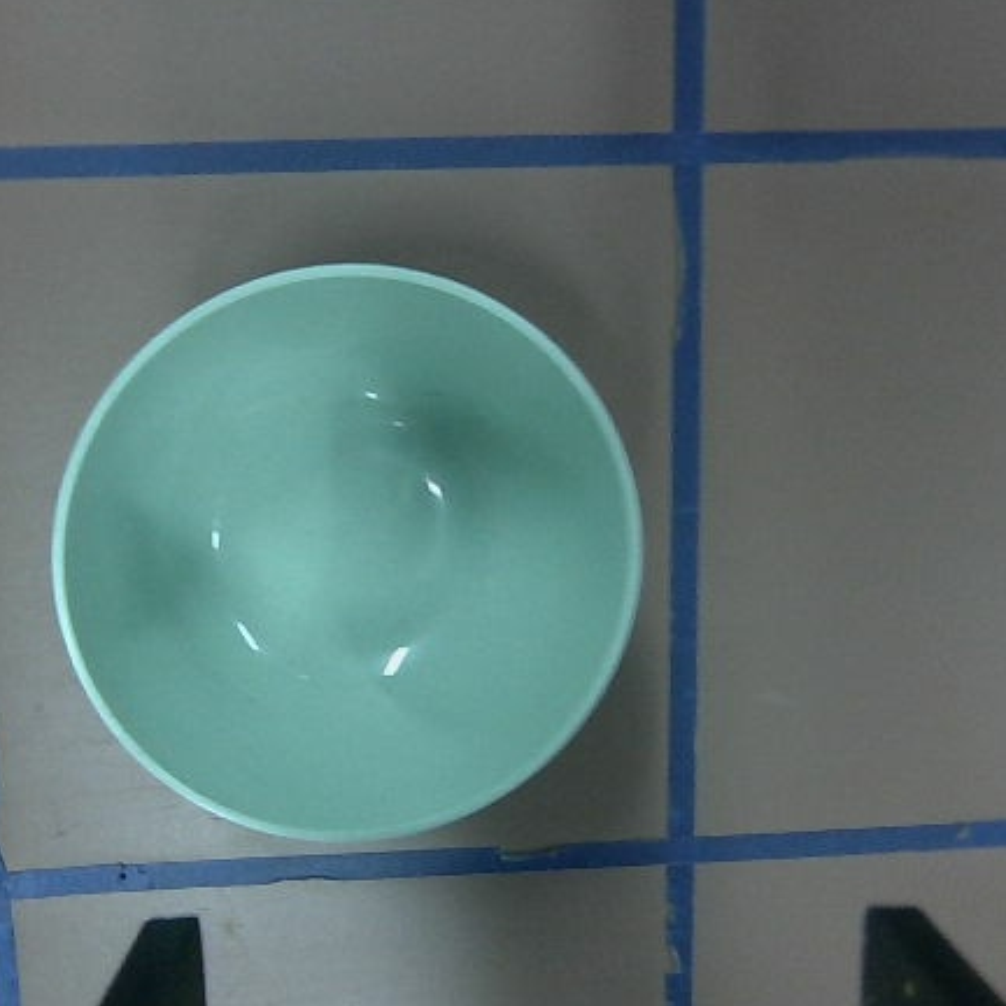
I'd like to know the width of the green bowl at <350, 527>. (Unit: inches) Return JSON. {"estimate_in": 6.0}
